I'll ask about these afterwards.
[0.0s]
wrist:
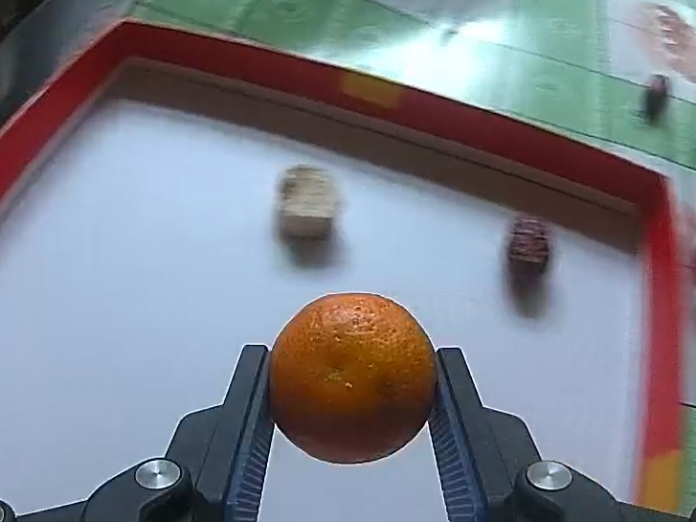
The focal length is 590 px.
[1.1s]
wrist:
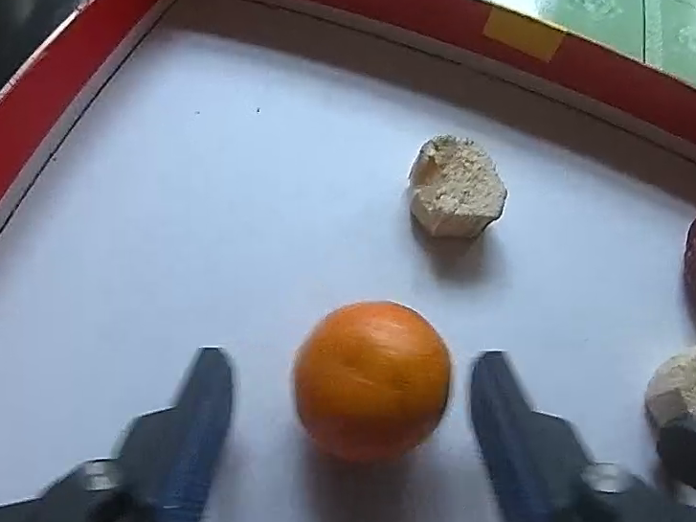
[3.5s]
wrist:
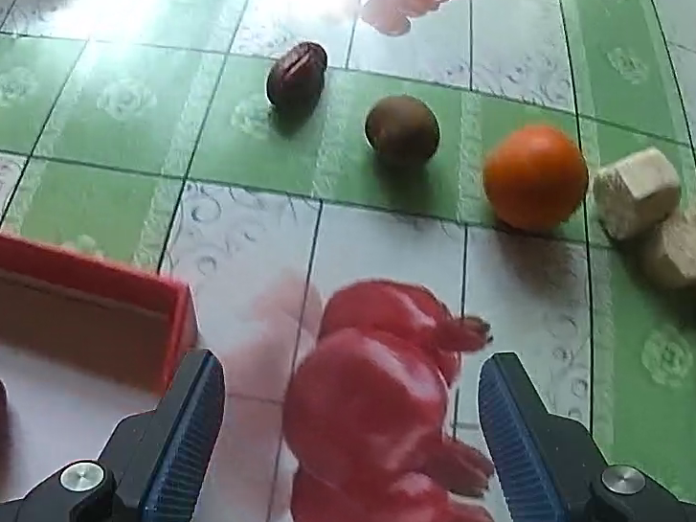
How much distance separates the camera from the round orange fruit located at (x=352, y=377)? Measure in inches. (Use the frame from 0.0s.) I'd say 4.0 in.
